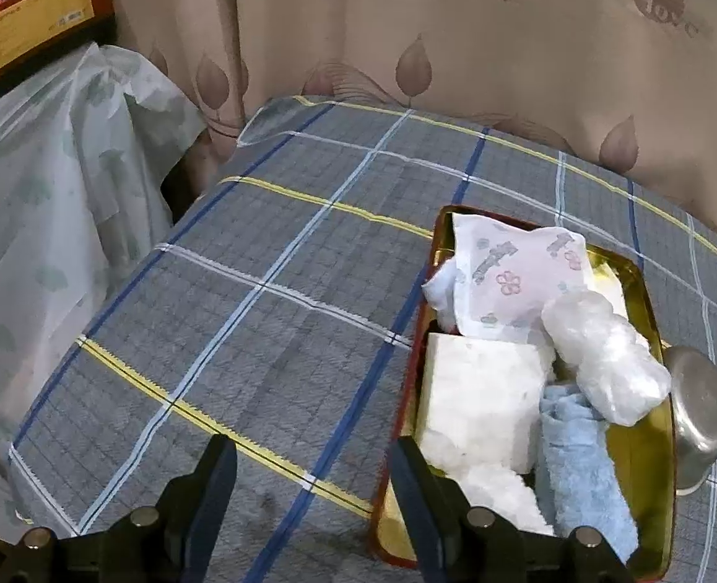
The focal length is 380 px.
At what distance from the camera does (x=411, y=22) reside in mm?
395

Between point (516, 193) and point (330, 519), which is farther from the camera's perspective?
point (516, 193)

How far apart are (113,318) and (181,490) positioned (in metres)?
0.233

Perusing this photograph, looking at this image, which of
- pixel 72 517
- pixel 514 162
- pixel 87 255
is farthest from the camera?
pixel 87 255

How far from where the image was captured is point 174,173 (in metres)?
0.777

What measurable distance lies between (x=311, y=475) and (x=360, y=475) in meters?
0.028

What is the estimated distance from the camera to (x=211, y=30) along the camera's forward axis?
1.246ft

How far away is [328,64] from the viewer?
485mm

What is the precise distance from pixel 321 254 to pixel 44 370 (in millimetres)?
602

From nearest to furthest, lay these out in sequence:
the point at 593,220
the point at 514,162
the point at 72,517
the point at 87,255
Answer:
the point at 72,517 → the point at 593,220 → the point at 514,162 → the point at 87,255

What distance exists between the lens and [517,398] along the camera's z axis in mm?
179

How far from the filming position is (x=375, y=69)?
0.471 metres

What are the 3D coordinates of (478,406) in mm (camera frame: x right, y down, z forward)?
(61, 55, 177)

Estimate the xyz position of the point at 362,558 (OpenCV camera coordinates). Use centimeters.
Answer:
(0.6, 13.6, 16.1)

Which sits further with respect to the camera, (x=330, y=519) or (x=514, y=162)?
(x=514, y=162)

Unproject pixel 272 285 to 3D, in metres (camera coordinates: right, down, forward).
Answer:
(-0.064, -0.005, 0.279)

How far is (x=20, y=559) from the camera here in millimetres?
39

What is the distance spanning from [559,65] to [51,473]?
627 mm

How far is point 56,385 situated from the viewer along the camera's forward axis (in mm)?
212

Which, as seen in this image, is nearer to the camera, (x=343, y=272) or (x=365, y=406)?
(x=365, y=406)

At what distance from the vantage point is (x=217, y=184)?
36.7 centimetres

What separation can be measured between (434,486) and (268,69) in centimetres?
52.2

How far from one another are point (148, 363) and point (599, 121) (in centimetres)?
55.1
